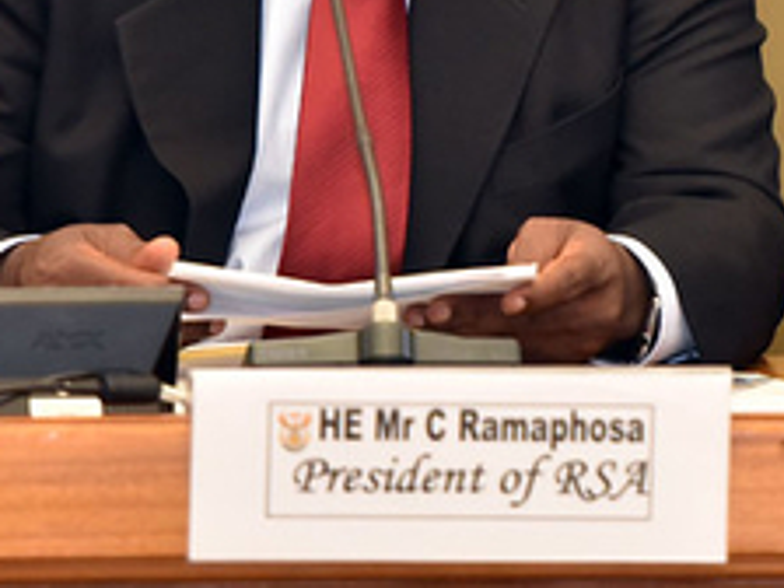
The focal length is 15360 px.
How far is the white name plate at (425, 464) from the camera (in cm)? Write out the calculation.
Edges: (188, 464), (730, 464)
Real size: about 28.7 cm
Size in the image = 730 - 188 = 542 px
Distance from the camera = focal length * real size / size in the image = 15360 * 28.7 / 542 = 813.3 cm
